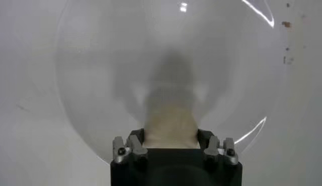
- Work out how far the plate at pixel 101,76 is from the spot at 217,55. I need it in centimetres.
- I'd say 17.6 cm.
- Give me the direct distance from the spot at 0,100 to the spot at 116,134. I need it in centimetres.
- Close to 17.0 cm.
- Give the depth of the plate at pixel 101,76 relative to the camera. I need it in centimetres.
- The camera is 23.8 cm from the plate at pixel 101,76.
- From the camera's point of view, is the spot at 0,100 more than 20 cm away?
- Yes
